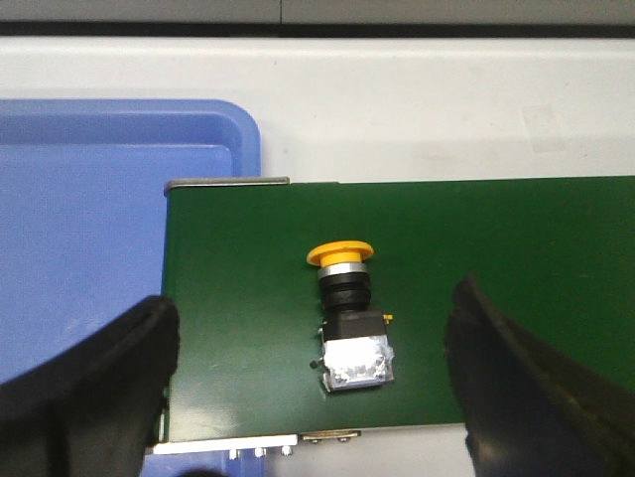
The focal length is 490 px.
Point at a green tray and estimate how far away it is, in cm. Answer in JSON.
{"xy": [548, 247], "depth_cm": 30.7}
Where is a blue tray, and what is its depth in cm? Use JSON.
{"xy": [86, 166], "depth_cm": 37.9}
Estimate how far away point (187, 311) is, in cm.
27.7
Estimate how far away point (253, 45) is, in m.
0.444
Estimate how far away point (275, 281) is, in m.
0.287
